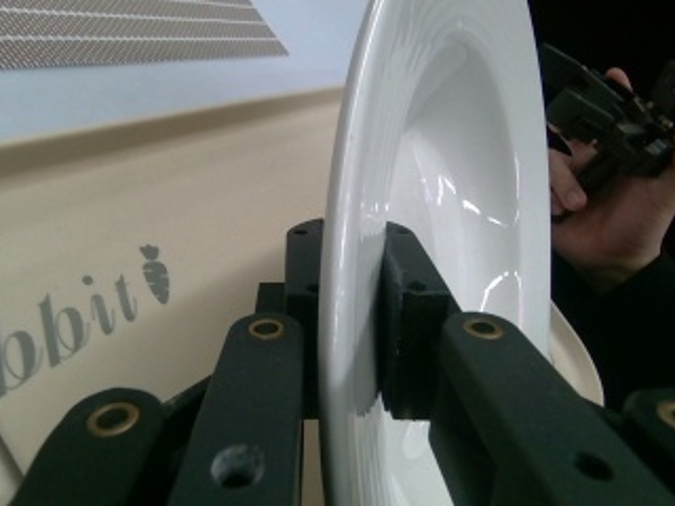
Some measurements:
So how far away from us is point x=30, y=76 in this picture?
1) 84 mm
2) 48 mm
3) 257 mm
4) 147 mm
Answer: 4
What is the depth value of point x=20, y=357?
1) 355 mm
2) 56 mm
3) 104 mm
4) 192 mm
Answer: 3
From where the camera is, is point x=627, y=176 the more distant one compared to point x=98, y=247?
1) Yes
2) No
Answer: 1
Camera distance of point x=608, y=228?
1) 603 mm
2) 401 mm
3) 267 mm
Answer: 2
What's the 3D distance point x=20, y=357 to point x=30, y=270?
1) 46 mm
2) 24 mm
Answer: 2
